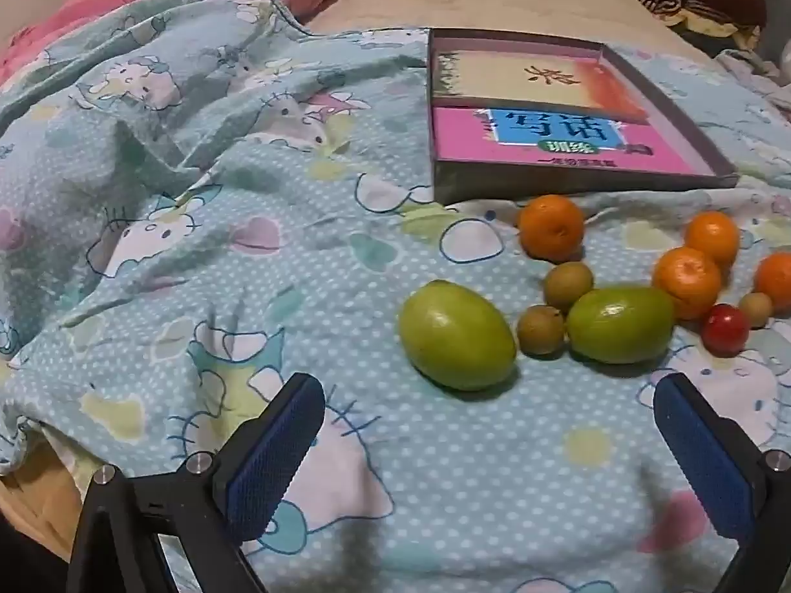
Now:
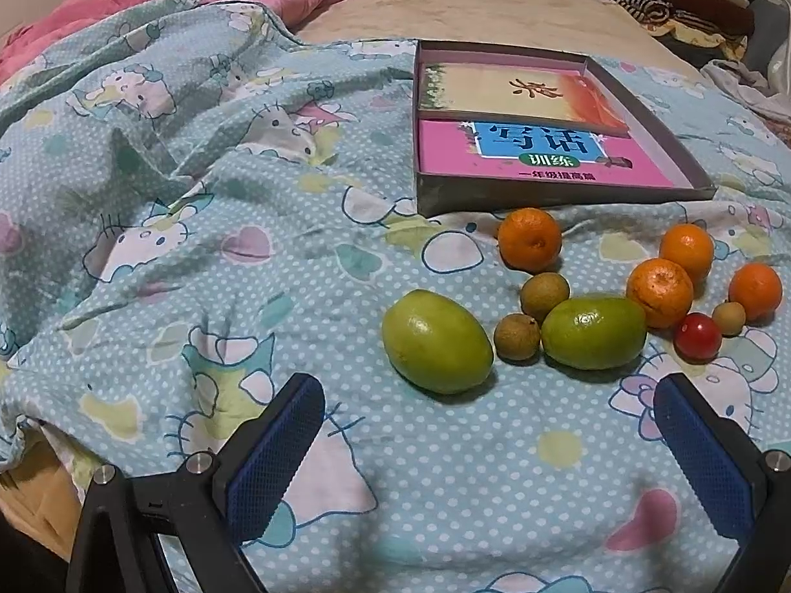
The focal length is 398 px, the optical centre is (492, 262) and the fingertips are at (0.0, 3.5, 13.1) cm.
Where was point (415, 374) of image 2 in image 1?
[434, 370]
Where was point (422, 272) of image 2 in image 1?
[441, 262]
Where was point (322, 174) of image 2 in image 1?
[334, 163]
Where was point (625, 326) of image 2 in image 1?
[652, 317]
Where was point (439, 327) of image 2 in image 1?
[459, 319]
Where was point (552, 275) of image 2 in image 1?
[576, 265]
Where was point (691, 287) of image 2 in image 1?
[718, 276]
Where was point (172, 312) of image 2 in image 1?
[177, 307]
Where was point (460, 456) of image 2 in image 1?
[482, 457]
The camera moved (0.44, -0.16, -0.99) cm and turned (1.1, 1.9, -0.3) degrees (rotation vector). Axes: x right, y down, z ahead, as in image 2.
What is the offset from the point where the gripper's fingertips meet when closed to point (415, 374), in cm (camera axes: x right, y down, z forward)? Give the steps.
In image 1: (434, 370)
Lens distortion: small
Without the rotation = (434, 370) rotated by (-1.1, -1.9, 0.3) degrees = (420, 379)
Parallax in x = 420 − 415 = 5 px, too small to triangulate
Depth by eye ≈ 16.0 cm
Right of the camera ≈ -3.2 cm
Down from the camera ≈ 4.7 cm
From the fingertips = (right, down, depth) − fingertips = (-3.2, 4.7, 16.0) − (0.0, 3.5, 13.1) = (-3.2, 1.2, 2.9) cm
If I closed now, would that point be between the fingertips? no
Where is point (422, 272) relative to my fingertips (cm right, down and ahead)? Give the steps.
In image 1: (441, 262)
Lens distortion: small
Without the rotation = (441, 262) rotated by (-1.1, -1.9, 0.3) degrees = (427, 269)
Parallax in x = 427 − 422 = 5 px, too small to triangulate
Depth by eye ≈ 20.7 cm
Right of the camera = (x − centre x) × depth ÷ focal length = (422 − 492) × 20.7 ÷ 398 = -3.6 cm
Down from the camera = (y − centre y) × depth ÷ focal length = (272 − 262) × 20.7 ÷ 398 = 0.5 cm
From the fingertips = (right, down, depth) − fingertips = (-3.6, 0.5, 20.7) − (0.0, 3.5, 13.1) = (-3.6, -3.0, 7.6) cm
If I closed now, would that point be between the fingertips? no
